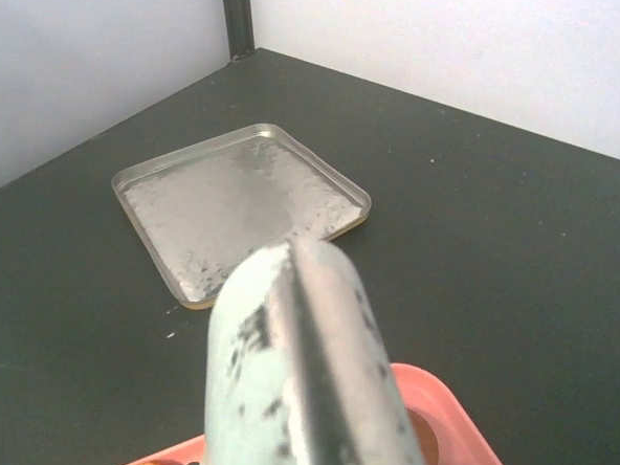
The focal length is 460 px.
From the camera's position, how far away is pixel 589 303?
33.6 centimetres

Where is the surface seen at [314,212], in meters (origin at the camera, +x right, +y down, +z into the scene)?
(0.003, -0.018, 0.399)

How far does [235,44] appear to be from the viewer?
69.9cm

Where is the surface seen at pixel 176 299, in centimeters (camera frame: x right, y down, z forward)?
(-9.9, 4.9, 33.0)

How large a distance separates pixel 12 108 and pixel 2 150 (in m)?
0.050

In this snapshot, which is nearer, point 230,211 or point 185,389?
point 185,389

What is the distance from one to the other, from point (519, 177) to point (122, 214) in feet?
1.224

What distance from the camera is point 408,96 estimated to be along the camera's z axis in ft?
1.818

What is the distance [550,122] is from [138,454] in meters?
0.494

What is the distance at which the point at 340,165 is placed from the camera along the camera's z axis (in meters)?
0.457

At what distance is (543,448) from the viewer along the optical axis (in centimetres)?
26.3

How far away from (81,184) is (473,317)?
381mm

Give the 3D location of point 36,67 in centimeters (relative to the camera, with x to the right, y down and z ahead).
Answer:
(-31.0, -18.7, 48.8)

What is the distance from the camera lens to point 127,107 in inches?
23.87

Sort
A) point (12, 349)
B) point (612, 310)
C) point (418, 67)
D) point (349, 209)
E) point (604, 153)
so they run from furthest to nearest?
point (418, 67)
point (604, 153)
point (349, 209)
point (612, 310)
point (12, 349)

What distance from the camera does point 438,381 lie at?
27.7 centimetres

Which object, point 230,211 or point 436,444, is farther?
point 230,211

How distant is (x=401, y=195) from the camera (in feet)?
1.388

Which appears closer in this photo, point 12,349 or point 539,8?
point 12,349

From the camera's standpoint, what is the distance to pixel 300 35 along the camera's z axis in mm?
637

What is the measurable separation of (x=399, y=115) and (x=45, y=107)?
41.6 centimetres

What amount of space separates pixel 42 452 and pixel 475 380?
0.269m

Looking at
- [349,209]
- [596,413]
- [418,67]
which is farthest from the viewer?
[418,67]
